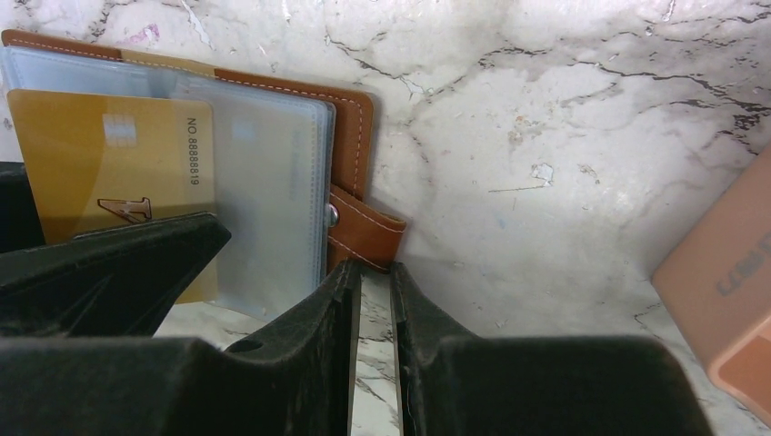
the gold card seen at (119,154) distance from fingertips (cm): 9.5
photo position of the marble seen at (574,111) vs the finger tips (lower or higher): higher
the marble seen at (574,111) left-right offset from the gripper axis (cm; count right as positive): 6.0
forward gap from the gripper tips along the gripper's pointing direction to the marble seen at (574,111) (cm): 1.7
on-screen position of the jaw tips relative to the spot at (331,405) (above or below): above
